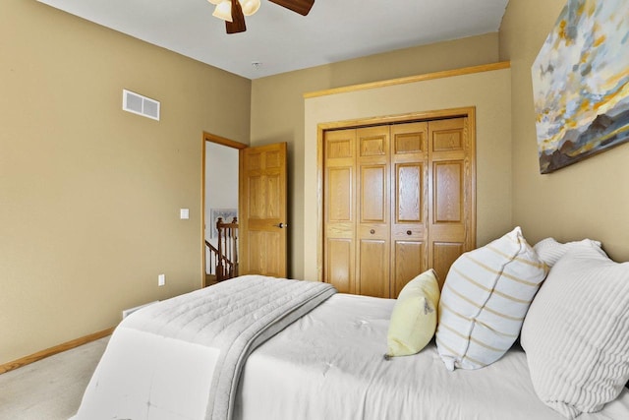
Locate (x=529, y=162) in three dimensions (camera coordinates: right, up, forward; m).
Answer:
(1.52, 0.33, 2.21)

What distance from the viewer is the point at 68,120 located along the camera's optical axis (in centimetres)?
269

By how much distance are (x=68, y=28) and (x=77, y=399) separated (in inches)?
115

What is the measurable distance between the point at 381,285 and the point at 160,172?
2.70 m

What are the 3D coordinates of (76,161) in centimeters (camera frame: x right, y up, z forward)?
(-210, 42, 275)

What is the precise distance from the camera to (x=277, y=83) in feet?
14.7

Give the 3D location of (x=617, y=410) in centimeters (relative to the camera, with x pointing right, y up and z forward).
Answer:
(79, -53, 82)

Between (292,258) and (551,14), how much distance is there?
3529mm

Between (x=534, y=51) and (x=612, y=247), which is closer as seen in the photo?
(x=612, y=247)

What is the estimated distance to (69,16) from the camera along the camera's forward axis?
271 centimetres

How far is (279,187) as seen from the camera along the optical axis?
13.6ft

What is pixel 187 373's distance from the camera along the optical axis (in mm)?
1240

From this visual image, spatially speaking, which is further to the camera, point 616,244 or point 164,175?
point 164,175

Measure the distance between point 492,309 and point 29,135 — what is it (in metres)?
3.31

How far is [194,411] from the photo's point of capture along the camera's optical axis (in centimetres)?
119

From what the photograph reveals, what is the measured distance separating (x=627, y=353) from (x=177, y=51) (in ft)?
14.0

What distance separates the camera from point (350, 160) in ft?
11.3

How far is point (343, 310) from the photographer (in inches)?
68.9

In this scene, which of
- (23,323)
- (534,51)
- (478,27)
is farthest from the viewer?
(478,27)

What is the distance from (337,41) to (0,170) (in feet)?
10.7

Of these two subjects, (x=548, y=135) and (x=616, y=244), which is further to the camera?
(x=548, y=135)

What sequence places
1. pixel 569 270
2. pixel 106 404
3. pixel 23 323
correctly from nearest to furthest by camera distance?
pixel 569 270 → pixel 106 404 → pixel 23 323

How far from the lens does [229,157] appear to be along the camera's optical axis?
6785mm
